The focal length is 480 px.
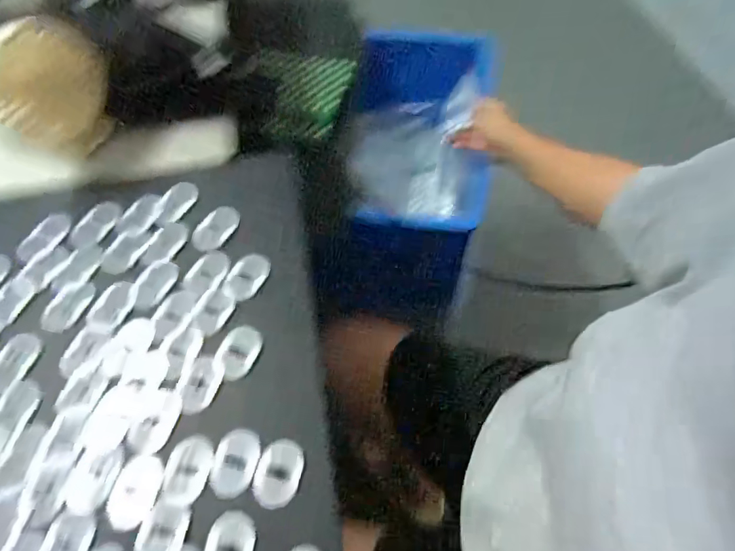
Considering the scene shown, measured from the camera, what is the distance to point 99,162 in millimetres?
430

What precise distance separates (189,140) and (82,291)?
0.159m

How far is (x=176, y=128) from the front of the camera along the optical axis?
453 millimetres

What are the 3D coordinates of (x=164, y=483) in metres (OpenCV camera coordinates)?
(-0.127, 0.130, 0.312)

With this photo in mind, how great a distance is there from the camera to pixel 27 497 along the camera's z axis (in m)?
0.311

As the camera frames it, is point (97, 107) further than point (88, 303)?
Yes

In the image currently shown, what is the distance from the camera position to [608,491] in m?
0.287

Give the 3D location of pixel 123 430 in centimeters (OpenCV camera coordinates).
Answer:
(-16.0, 10.1, 32.6)

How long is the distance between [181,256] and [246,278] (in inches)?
2.30

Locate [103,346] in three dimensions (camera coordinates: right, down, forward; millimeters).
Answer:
(-188, 50, 353)

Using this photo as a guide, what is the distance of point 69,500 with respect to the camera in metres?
0.309

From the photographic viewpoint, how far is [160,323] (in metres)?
0.363

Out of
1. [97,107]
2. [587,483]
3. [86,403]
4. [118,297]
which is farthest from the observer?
[97,107]

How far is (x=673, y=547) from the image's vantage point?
248mm

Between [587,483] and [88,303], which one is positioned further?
[88,303]

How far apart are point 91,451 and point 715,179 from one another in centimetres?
43.3

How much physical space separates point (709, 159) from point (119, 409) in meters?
0.423

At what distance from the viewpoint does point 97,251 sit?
1.283ft

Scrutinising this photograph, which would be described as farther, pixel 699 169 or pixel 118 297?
pixel 118 297

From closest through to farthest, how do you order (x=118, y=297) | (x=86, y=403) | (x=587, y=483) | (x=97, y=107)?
(x=587, y=483), (x=86, y=403), (x=118, y=297), (x=97, y=107)

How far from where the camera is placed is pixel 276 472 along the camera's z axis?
31.2 centimetres

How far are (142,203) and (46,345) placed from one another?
131 millimetres

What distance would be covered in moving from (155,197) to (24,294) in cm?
12.0
